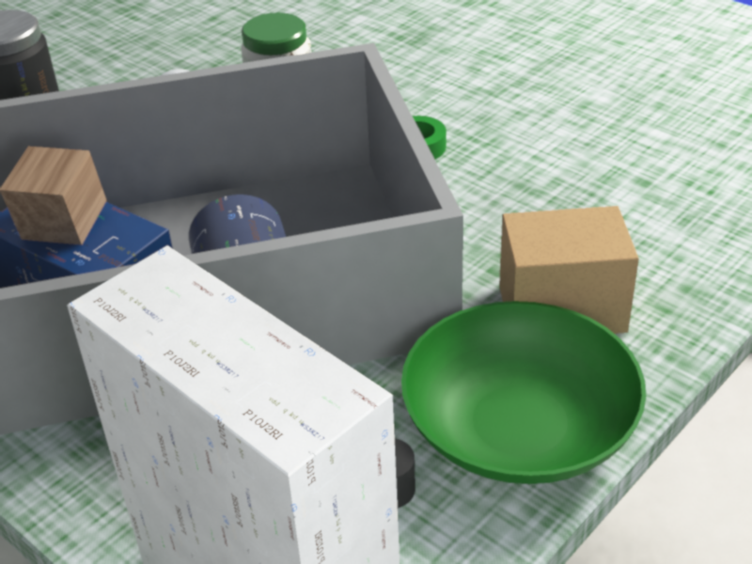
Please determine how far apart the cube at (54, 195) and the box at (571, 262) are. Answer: Around 377 millimeters.
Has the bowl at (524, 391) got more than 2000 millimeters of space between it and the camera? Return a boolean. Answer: False
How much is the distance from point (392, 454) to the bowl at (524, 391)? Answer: The distance is about 295 millimeters.
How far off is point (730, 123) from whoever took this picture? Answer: Around 1054 millimeters.
